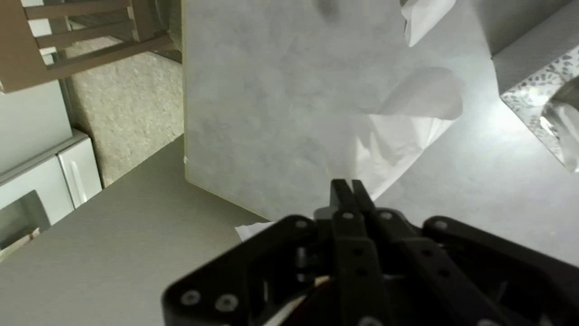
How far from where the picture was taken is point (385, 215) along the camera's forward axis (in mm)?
128

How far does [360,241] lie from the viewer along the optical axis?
103 mm

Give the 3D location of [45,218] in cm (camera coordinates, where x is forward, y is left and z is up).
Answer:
(227.8, 167.3, -37.1)

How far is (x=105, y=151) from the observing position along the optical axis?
2390 millimetres

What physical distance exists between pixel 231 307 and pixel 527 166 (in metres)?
0.534

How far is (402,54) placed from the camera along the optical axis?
1.551ft

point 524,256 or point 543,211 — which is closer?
point 524,256

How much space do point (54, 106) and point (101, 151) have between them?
1.455ft

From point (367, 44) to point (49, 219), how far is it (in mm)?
2596

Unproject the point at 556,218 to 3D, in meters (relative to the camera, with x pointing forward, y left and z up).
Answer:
(0.502, -0.403, -0.082)

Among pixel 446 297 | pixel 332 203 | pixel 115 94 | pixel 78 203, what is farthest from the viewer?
pixel 78 203

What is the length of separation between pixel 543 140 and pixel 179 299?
14.45 inches

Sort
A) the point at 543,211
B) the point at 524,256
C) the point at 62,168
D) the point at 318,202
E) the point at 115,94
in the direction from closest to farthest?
1. the point at 524,256
2. the point at 543,211
3. the point at 318,202
4. the point at 115,94
5. the point at 62,168

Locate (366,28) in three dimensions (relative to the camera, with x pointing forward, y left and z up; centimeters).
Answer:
(47.5, -11.0, 19.5)

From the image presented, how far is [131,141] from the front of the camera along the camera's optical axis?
2.204m

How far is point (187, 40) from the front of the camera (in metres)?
0.622

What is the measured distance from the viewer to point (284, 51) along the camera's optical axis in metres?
0.549

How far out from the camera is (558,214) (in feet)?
1.632

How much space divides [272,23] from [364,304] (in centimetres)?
52.7

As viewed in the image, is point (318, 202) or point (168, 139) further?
point (168, 139)

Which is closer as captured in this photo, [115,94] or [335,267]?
[335,267]

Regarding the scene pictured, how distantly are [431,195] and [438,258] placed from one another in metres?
0.517

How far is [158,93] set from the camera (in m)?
1.865
